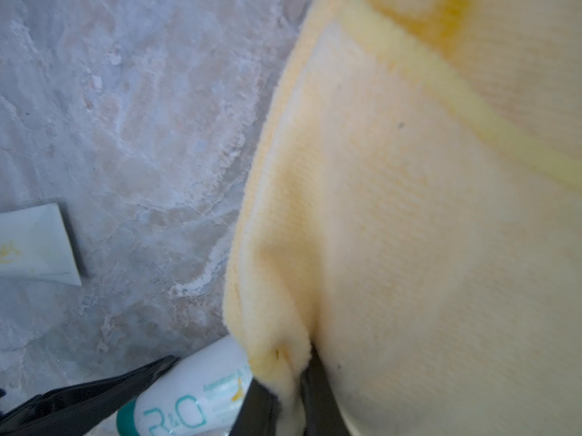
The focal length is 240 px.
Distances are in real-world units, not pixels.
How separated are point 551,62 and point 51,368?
348 mm

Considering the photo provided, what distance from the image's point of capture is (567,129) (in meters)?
0.061

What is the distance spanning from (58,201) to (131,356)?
10.5 cm

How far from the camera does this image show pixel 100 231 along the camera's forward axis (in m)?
0.146

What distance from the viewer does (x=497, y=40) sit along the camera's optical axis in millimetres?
60

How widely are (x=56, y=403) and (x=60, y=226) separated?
0.089 m

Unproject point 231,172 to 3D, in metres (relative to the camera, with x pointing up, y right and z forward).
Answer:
(0.019, -0.026, 0.108)

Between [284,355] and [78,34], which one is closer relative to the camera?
[284,355]

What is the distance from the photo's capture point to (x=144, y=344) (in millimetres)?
160

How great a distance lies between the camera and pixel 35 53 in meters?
0.129

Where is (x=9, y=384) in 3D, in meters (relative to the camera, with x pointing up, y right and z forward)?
(-0.159, -0.287, 0.253)

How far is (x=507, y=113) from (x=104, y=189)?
176 mm

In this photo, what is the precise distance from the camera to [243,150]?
103 millimetres

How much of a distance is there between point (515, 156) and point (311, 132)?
0.057 m

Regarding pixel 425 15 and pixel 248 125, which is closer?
pixel 425 15

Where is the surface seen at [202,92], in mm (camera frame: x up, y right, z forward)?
(49, -37, 103)

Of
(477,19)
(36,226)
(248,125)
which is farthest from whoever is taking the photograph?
(36,226)

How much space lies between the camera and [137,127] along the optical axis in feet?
0.389

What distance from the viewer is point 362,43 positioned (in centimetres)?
6.6

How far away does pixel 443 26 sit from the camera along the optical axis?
0.061 m

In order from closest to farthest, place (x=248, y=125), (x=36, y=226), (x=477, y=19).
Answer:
(x=477, y=19), (x=248, y=125), (x=36, y=226)

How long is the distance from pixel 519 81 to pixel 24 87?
0.728 ft
